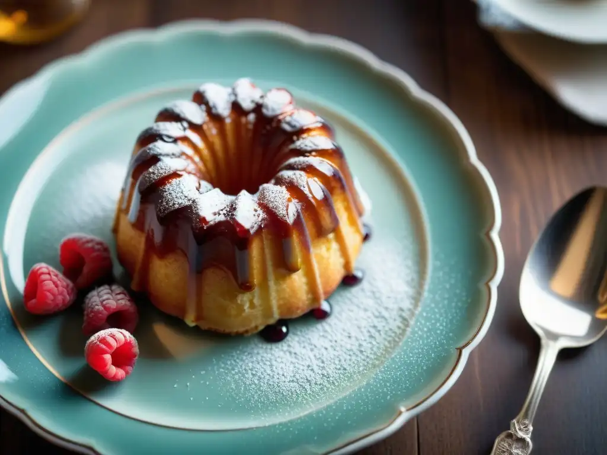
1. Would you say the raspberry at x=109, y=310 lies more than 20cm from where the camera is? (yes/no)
yes
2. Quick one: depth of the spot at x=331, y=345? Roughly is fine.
around 40cm
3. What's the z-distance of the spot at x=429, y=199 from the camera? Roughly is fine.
around 44cm
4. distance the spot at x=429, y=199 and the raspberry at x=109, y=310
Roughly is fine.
around 14cm
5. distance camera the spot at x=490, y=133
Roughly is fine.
around 49cm
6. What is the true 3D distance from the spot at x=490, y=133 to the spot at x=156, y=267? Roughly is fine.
around 18cm
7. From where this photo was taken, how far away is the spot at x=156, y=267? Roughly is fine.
around 40cm
